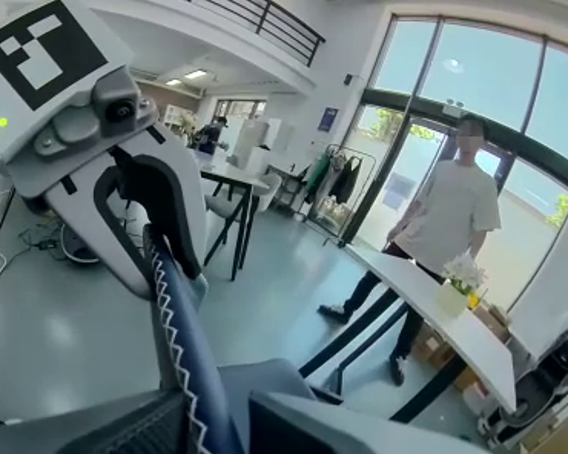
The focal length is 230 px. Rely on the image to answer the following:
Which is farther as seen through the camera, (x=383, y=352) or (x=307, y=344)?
(x=383, y=352)

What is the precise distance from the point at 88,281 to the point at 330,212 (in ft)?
13.172

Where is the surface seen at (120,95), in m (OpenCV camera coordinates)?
(-0.078, -0.073, 0.097)

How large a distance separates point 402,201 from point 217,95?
4.947 m

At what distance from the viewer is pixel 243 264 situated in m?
2.049

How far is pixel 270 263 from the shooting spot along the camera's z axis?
7.609 feet

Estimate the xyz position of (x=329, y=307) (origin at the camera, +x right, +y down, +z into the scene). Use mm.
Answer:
(400, 660, 1898)

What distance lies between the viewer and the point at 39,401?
1.257 ft

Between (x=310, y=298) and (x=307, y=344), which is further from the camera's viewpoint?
(x=310, y=298)

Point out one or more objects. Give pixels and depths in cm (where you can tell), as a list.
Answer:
- long table (435,305): 73.3 cm
- person (442,235)

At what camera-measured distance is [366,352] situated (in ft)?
5.473

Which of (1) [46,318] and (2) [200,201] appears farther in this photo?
(1) [46,318]

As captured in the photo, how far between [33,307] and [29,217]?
1086 mm

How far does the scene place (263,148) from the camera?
4.965 metres

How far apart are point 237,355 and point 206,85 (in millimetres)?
6438

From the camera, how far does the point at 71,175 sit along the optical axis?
9.6 centimetres

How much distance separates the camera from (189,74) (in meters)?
4.870

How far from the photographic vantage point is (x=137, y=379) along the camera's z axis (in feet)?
2.321
